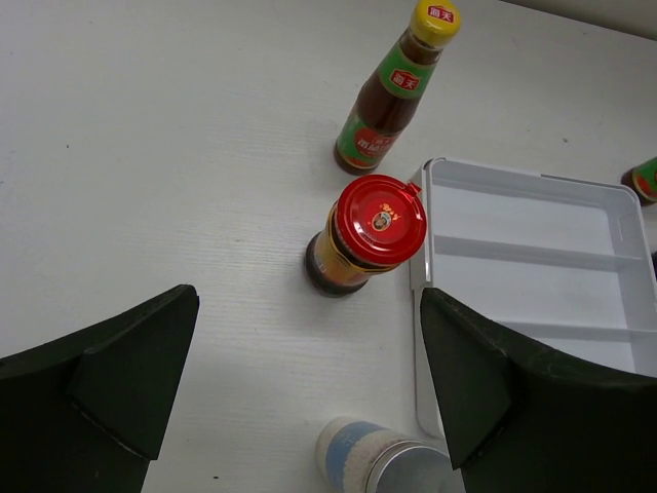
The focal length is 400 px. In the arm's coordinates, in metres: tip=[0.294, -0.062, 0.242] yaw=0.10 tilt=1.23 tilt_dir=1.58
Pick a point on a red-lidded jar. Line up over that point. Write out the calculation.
Red-lidded jar: pixel (375, 230)
Spot straight below the gripper: (250, 351)
Gap right in the picture: about 0.066 m
Gap up in the picture: about 0.070 m
Picture right, in the arm's axes = (cos(yaw), sin(yaw)) = (cos(0.10), sin(0.10)) = (0.995, 0.100)
Picture up, in the arm's axes = (-sin(yaw), cos(yaw)) = (-0.100, 0.995)
Move = gap right * picture right + gap up * picture up = 0.066 * (0.995, 0.100) + 0.070 * (-0.100, 0.995) = (0.059, 0.076) m
Target = tip + move = (0.294, -0.062) + (0.059, 0.076) = (0.353, 0.014) m
Distance to move = sqrt(0.059^2 + 0.076^2) = 0.096 m
Lined up to begin with (within 0.02 m)? 0.096 >= 0.02, so no
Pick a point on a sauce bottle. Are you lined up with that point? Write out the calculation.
Sauce bottle: pixel (384, 108)
Spot straight below the gripper: (250, 351)
Gap right in the picture: about 0.088 m
Gap up in the picture: about 0.190 m
Picture right, in the arm's axes = (cos(yaw), sin(yaw)) = (cos(0.10), sin(0.10)) = (0.995, 0.100)
Picture up, in the arm's axes = (-sin(yaw), cos(yaw)) = (-0.100, 0.995)
Move = gap right * picture right + gap up * picture up = 0.088 * (0.995, 0.100) + 0.190 * (-0.100, 0.995) = (0.069, 0.198) m
Target = tip + move = (0.294, -0.062) + (0.069, 0.198) = (0.363, 0.136) m
Distance to move = sqrt(0.069^2 + 0.198^2) = 0.210 m
Lined up (within 0.02 m)? 0.210 >= 0.02, so no
